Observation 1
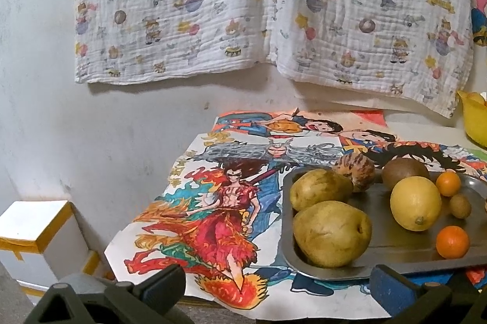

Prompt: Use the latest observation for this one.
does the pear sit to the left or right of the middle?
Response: Right

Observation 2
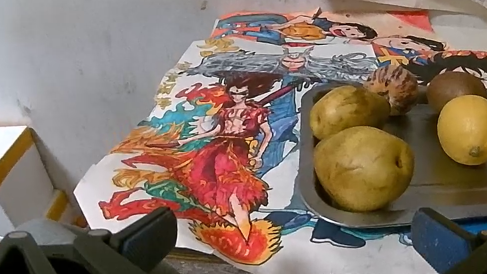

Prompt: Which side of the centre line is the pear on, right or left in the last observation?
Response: Right

